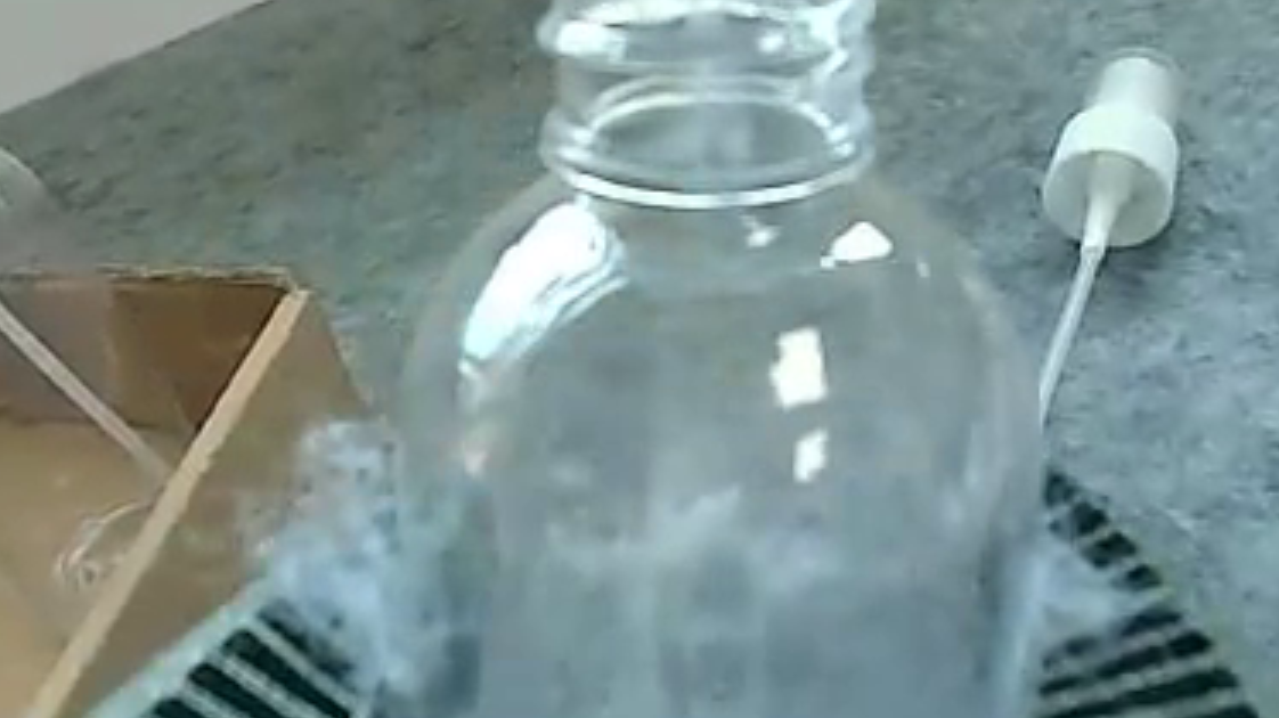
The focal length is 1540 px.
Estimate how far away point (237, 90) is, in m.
0.43
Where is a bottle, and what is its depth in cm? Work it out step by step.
Location: (651, 582)
Edge pixels: (405, 504), (1034, 504)
Apparent size = 1034 − 405 = 629 px
Physical size ≈ 4.6 cm
Distance from the camera = focal length × physical size ÷ apparent size = 1540 × 4.6 ÷ 629 = 11.3 cm
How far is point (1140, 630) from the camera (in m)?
0.10
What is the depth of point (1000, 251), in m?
0.30
